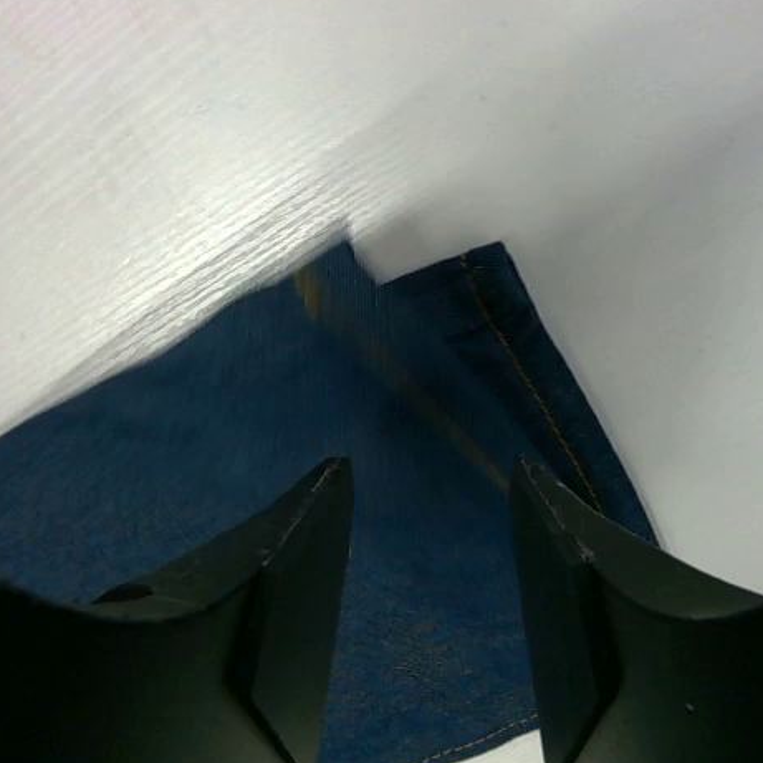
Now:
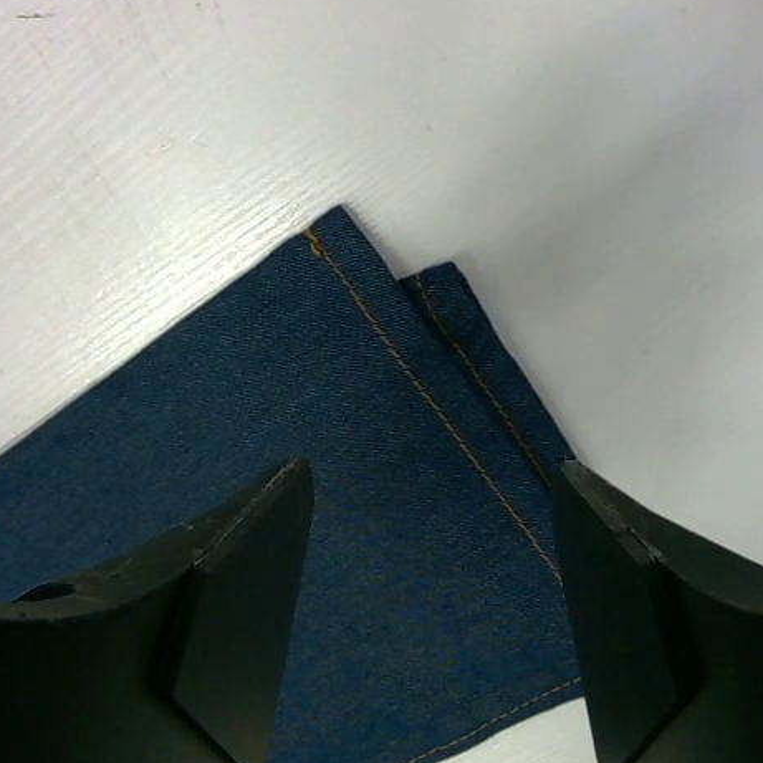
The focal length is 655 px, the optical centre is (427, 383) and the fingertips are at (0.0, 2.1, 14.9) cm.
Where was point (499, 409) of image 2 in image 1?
[540, 404]
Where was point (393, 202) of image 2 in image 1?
[441, 177]
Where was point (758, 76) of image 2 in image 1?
out of view
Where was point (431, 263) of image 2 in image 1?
[478, 243]
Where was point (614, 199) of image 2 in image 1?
[676, 184]
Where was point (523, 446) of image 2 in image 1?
[563, 443]
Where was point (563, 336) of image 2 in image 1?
[611, 331]
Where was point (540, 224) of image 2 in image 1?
[596, 207]
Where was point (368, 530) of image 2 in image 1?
[389, 526]
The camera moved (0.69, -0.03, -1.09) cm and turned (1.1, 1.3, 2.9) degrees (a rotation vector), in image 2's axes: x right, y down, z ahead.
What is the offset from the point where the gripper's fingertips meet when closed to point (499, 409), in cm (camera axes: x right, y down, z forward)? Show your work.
Match in image 1: (540, 404)
Lens distortion: small
Corrected for the turn = (540, 404) rotated by (-1.1, -1.3, -2.9) degrees = (526, 411)
Shift in x = 526 − 499 = 27 px
Pixels from centre = 526 − 427 = 99 px
Depth = (focal length × move right − pixels from centre × move ahead) / shift = (655 × 0.69 − 99 × (-1.09)) / 27 = (451.95 − (-107.91)) / 27 = 559.86 / 27 = 20.7 cm
Right of the camera = (x − centre x) × depth / focal length = (499 − 427) × 20.7 / 655 = 2.3 cm
Down from the camera = (y − centre y) × depth / focal length = (409 − 383) × 20.7 / 655 = 0.8 cm
From the fingertips = (right, down, depth) − fingertips = (2.3, 0.8, 20.7) − (0.0, 2.1, 14.9) = (2.3, -1.3, 5.8) cm
Is that point where the fingertips would close? no
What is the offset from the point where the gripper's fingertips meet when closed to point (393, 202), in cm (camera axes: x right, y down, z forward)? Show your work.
Match in image 1: (441, 177)
Lens distortion: small
Corrected for the turn = (441, 177) rotated by (-1.1, -1.3, -2.9) degrees = (416, 191)
Shift in x = 416 − 393 = 23 px
Pixels from centre = 416 − 427 = -11 px
Depth = (focal length × move right − pixels from centre × move ahead) / shift = (655 × 0.69 − (-11) × (-1.09)) / 23 = (451.95 − 11.99) / 23 = 439.96 / 23 = 19.1 cm
Right of the camera = (x − centre x) × depth / focal length = (393 − 427) × 19.1 / 655 = -1.0 cm
Down from the camera = (y − centre y) × depth / focal length = (202 − 383) × 19.1 / 655 = -5.3 cm
From the fingertips = (right, down, depth) − fingertips = (-1.0, -5.3, 19.1) − (0.0, 2.1, 14.9) = (-1.0, -7.4, 4.2) cm
Is that point where the fingertips would close? no
